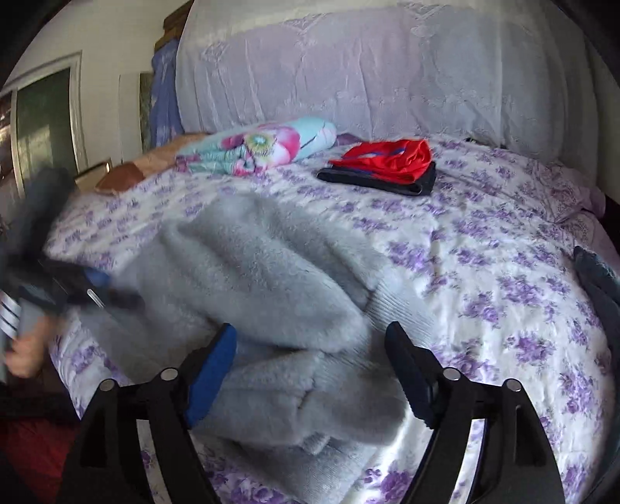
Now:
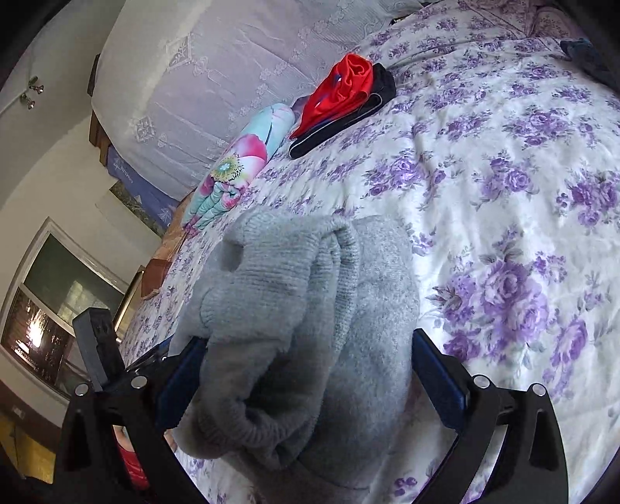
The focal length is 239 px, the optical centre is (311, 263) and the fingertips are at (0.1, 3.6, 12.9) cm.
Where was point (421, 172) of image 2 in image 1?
[429, 269]
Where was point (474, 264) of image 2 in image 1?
[446, 347]
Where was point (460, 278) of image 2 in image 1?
[435, 351]
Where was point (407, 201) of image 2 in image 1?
[415, 284]
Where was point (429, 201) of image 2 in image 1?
[429, 292]
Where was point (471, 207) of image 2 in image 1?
[455, 313]
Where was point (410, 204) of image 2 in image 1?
[417, 287]
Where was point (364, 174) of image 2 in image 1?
[388, 241]
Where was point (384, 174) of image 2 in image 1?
[403, 252]
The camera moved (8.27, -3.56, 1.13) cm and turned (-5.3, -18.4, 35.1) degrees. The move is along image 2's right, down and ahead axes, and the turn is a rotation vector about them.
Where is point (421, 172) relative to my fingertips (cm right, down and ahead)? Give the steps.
In image 1: (429, 269)
Lens distortion: large, but it mostly cancels out here
With the camera's turn undone = (429, 269) rotated by (5.3, 18.4, -35.1) degrees = (513, 132)
Parallax in x = 513 − 421 = 92 px
Pixels from centre = 513 − 311 = 202 px
Depth = (focal length × move right − pixels from centre × move ahead) ÷ parallax = (239 × 8.27 − 202 × 1.13) ÷ 92 = (1976.53 − 228.26) ÷ 92 = 1748.27 ÷ 92 = 19.0 cm
Right of the camera ≈ 10.0 cm
Down from the camera ≈ -8.3 cm
Offset = (right, down, depth) − fingertips = (10.0, -8.3, 19.0) − (0.1, 3.6, 12.9) = (9.9, -11.9, 6.1) cm
Between the fingers? no
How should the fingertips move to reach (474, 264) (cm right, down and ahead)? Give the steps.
In image 1: (446, 347)
Lens distortion: too large to triangulate
Depth by eye ≈ 11.1 cm
Right of the camera ≈ 9.1 cm
Down from the camera ≈ 0.0 cm
Offset = (right, down, depth) − fingertips = (9.1, 0.0, 11.1) − (0.1, 3.6, 12.9) = (9.0, -3.6, -1.8) cm
Between the fingers? no
